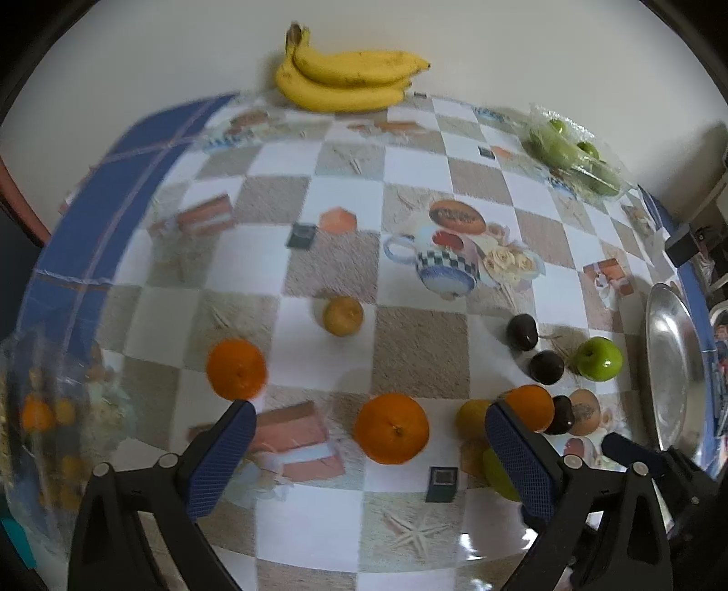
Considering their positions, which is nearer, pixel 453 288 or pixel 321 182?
pixel 453 288

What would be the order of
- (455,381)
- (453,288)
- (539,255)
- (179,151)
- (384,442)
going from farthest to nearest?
(179,151) > (539,255) > (453,288) > (455,381) > (384,442)

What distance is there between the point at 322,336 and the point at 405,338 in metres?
0.054

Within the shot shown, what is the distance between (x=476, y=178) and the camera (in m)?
0.251

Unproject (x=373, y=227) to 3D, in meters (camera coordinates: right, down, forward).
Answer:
(0.003, -0.075, 0.216)

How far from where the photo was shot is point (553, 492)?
0.056 meters

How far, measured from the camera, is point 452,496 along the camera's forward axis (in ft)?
0.487

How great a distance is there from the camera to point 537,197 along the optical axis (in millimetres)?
254

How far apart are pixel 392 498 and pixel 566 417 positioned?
13.0cm

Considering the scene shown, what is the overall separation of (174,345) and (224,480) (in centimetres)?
13.6

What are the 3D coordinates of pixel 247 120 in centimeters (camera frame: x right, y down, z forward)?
(-16.1, -26.4, 27.3)

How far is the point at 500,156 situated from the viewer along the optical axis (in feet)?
0.906

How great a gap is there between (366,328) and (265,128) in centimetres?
28.1

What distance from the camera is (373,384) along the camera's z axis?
0.173 meters

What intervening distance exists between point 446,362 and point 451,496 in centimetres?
9.1

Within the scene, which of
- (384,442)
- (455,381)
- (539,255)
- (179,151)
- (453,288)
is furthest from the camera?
(179,151)

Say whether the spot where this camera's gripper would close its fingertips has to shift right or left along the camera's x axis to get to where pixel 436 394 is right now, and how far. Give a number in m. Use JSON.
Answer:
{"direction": "right", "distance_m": 0.044}

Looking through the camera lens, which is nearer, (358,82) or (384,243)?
(384,243)

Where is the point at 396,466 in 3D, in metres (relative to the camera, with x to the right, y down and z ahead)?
(0.017, 0.090, 0.155)

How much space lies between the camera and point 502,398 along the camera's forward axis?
17.4cm

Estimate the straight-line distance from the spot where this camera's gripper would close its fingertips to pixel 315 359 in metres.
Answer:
0.057

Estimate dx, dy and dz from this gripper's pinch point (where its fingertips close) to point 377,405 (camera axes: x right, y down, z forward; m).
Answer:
(0.005, 0.010, 0.012)

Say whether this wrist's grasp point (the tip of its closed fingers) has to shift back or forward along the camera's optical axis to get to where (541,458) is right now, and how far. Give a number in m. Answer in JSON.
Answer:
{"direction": "back", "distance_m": 0.063}

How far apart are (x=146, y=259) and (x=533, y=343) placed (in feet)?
1.083

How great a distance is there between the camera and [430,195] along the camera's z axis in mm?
234

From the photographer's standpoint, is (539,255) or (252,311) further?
(539,255)

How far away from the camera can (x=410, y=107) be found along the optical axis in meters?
0.306
